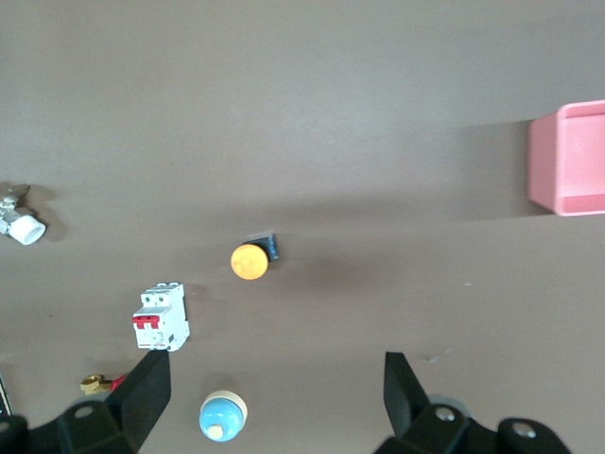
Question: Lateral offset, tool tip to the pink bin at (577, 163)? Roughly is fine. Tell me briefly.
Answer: 33 cm right.

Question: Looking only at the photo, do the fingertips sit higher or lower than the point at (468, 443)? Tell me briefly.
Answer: The fingertips are higher in the photo.

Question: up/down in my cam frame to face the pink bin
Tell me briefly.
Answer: I'd say up.

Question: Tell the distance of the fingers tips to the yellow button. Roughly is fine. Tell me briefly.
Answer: The yellow button is 24 cm away.

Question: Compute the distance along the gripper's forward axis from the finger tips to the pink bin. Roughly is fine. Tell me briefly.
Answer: I'd say 27 cm.

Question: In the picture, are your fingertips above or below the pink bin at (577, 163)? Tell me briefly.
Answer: In the picture, the fingertips are below the pink bin at (577, 163).

